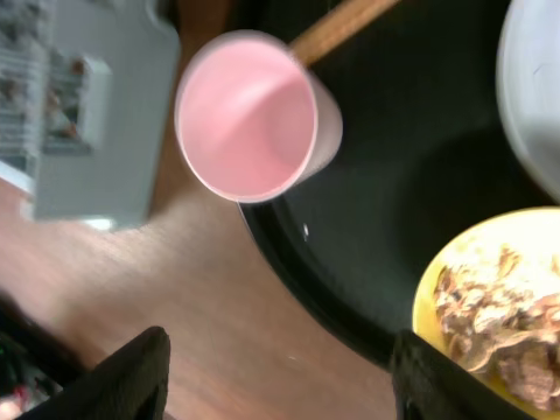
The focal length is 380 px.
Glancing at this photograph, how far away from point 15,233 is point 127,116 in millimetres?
258

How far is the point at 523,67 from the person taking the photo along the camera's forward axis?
0.647 feet

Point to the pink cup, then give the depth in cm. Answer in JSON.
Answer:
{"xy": [252, 117], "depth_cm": 22.2}

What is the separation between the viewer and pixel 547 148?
199mm

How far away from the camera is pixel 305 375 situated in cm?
29.2

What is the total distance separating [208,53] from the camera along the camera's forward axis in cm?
18.7

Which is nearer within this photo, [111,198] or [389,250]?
[389,250]

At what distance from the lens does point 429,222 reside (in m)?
0.236

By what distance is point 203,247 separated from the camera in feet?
1.037

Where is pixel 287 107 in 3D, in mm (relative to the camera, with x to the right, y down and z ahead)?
(4, -60, 223)

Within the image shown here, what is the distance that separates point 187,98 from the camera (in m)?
0.195

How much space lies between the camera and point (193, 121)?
0.201 m

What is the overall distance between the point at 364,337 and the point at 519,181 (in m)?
0.136

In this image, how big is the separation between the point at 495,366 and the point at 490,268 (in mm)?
52

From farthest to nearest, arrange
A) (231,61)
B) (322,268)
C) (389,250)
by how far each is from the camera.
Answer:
1. (322,268)
2. (389,250)
3. (231,61)

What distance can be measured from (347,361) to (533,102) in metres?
0.203

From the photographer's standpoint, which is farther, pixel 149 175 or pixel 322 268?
pixel 149 175

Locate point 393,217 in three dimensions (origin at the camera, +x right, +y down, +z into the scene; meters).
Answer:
(0.074, 0.005, 0.245)
